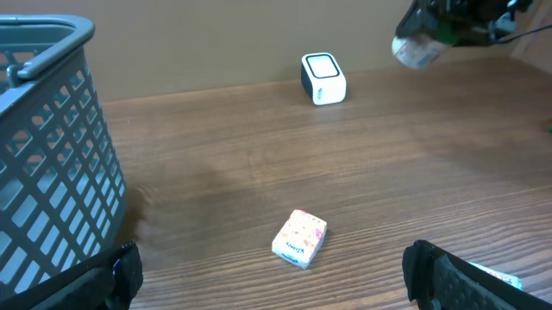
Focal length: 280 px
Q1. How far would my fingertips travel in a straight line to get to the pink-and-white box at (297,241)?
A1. 0.314 m.

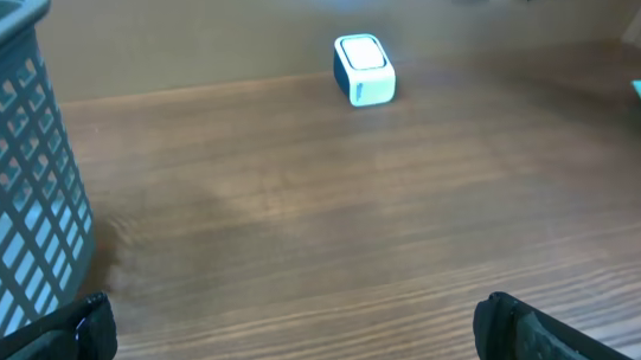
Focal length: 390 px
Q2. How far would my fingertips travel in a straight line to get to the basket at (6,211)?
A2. 0.281 m.

